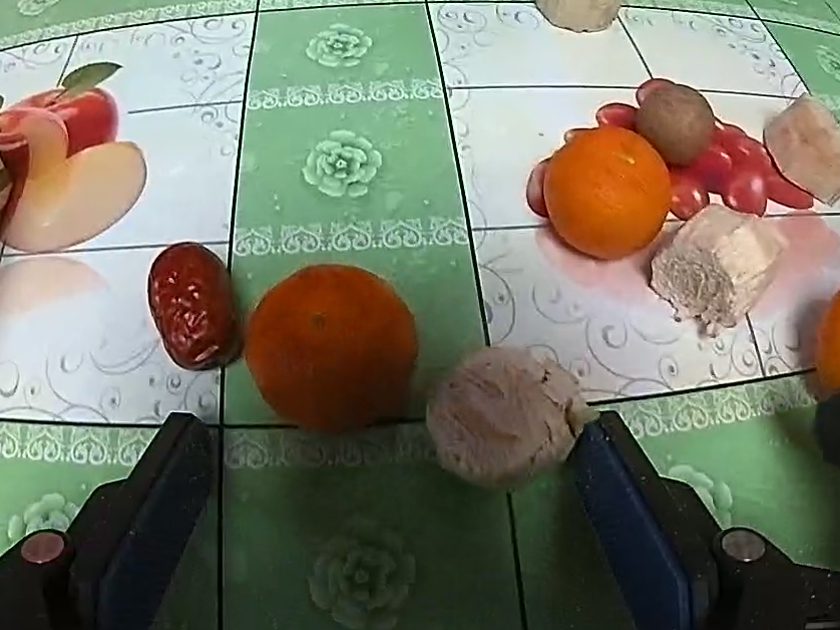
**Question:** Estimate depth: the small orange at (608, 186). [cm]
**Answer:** I'd say 12.9 centimeters.

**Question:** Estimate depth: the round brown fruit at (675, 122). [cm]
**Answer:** I'd say 14.6 centimeters.

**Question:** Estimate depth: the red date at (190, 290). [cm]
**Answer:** I'd say 12.3 centimeters.

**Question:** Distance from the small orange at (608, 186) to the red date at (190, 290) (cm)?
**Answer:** About 9.2 centimeters.

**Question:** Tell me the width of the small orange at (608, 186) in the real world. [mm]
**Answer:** Probably around 29 millimeters.

